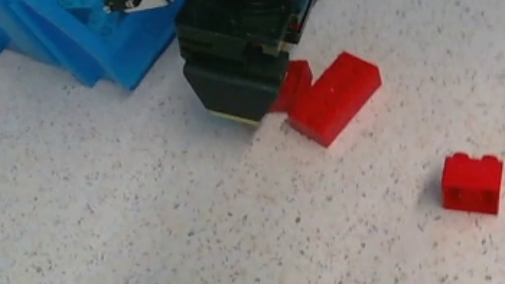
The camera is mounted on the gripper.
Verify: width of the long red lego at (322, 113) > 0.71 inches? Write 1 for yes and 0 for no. 1
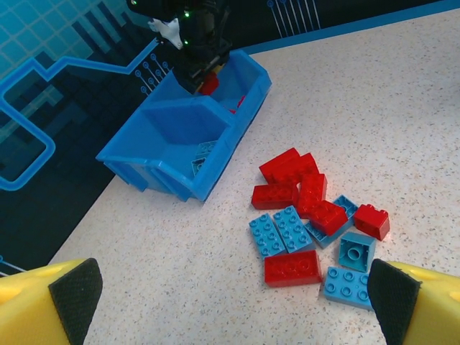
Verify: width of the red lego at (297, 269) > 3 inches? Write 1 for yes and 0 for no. 0
